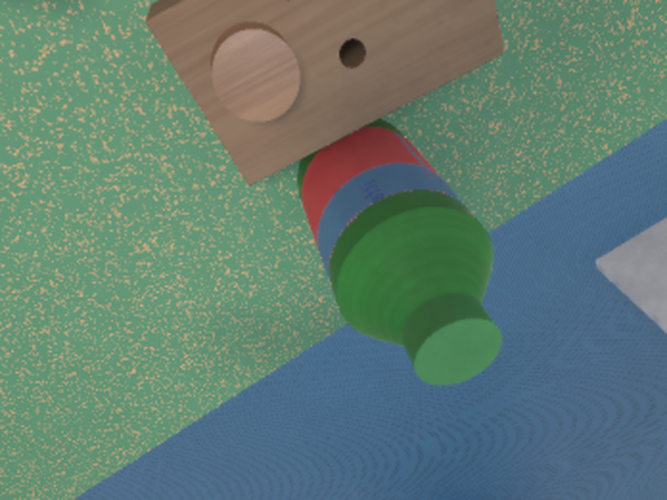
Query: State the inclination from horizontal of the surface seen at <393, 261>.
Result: 54°
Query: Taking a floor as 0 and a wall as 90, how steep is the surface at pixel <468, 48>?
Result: 0°
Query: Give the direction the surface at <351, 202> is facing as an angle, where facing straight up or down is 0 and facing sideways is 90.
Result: 90°
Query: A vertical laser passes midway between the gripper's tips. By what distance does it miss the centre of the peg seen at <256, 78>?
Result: 6.1 centimetres
